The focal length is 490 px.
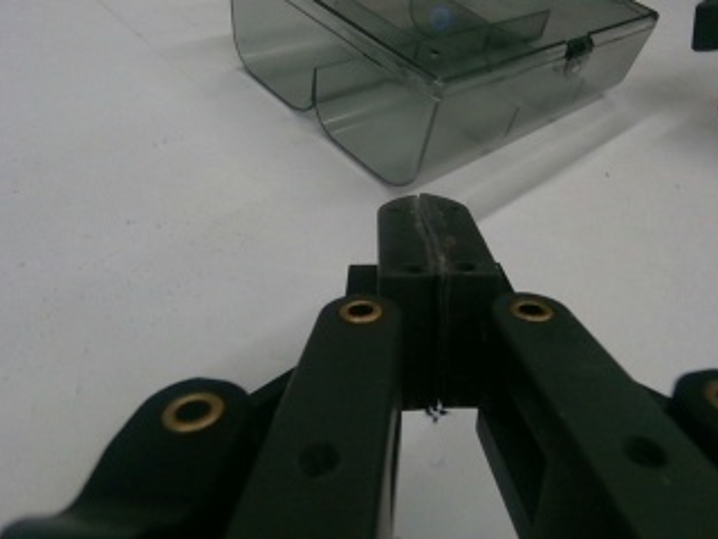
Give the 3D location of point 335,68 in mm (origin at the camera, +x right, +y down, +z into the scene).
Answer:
(-9, -77, 188)

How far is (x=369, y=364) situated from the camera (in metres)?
0.07

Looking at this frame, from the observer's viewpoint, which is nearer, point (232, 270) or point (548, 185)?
point (232, 270)

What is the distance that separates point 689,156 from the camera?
0.830 feet

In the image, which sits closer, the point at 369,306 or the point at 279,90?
the point at 369,306

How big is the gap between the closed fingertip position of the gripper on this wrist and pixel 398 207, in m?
0.01

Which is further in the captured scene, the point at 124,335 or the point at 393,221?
the point at 124,335

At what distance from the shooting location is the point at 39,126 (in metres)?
0.19

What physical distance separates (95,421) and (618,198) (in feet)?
0.71

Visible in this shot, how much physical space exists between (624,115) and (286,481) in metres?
0.29

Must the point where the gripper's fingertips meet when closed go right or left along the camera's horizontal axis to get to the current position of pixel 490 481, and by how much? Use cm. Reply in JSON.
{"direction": "right", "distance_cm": 2.2}

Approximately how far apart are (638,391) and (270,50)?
0.666ft

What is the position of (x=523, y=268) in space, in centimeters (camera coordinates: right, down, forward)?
(6.1, 0.0, 17.6)

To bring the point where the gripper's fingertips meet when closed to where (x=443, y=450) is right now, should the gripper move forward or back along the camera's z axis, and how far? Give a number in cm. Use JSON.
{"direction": "forward", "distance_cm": 2.0}

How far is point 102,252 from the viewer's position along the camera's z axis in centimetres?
15.4

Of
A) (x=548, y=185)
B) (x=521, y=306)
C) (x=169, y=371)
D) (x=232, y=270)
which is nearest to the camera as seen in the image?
(x=521, y=306)

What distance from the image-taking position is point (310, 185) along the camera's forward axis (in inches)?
7.44

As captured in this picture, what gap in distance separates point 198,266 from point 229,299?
0.055 feet

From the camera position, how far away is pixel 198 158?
0.19 m

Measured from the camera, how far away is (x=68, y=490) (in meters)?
0.11

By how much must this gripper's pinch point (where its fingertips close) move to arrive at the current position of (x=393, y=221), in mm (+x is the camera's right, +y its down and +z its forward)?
(-5, -6, -3)

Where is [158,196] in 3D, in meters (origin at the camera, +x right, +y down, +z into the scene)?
(-0.069, -0.025, 0.173)

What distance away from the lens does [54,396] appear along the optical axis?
0.405 feet

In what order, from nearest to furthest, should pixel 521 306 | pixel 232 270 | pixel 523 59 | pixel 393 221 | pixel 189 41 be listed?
pixel 521 306, pixel 393 221, pixel 232 270, pixel 523 59, pixel 189 41

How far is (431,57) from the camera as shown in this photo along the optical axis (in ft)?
0.55

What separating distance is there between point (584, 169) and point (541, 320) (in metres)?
0.18

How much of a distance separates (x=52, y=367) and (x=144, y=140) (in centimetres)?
9.8
